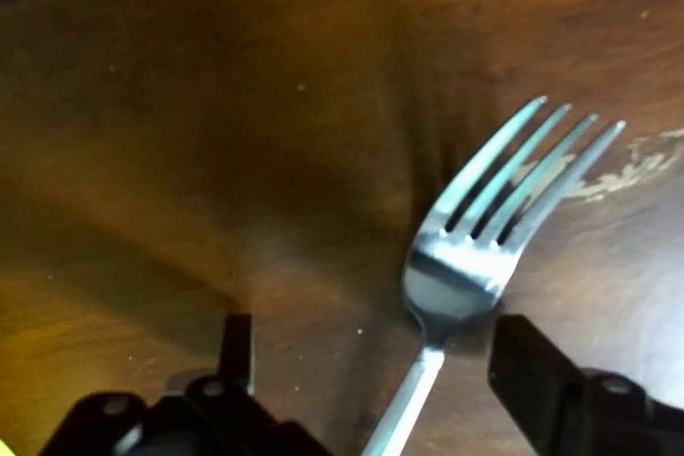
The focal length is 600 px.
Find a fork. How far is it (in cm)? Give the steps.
Pixel: (463, 255)
Endpoints: (411, 246), (496, 303)
Size in pixels = sqrt((496 - 411)**2 + (303 - 246)**2) = 102 px
True size ~ 2.7 cm
Distance = focal length * true size / size in pixels = 600 * 2.7 / 102 = 15.9 cm
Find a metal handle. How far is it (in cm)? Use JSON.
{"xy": [387, 442], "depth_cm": 17.5}
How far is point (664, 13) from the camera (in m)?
0.129
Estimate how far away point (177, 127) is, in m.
0.138
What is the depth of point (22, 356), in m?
0.166
